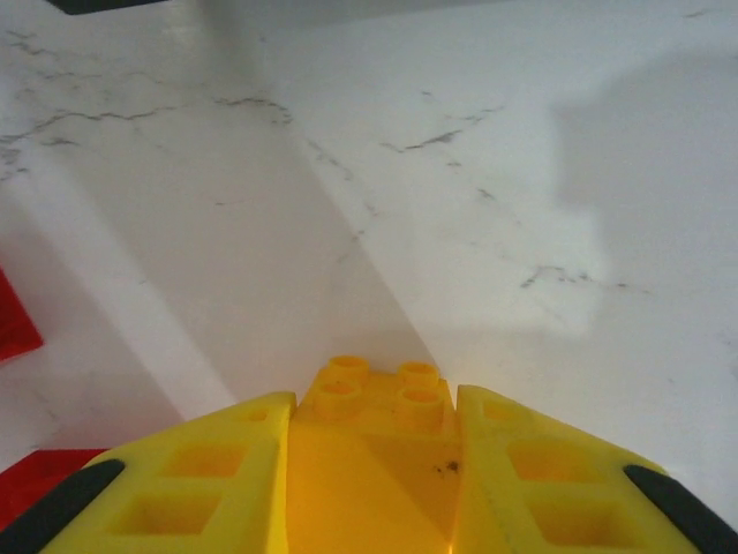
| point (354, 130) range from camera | 10.5 centimetres |
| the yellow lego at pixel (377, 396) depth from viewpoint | 9.4 centimetres |
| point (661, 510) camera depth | 5.5 centimetres |
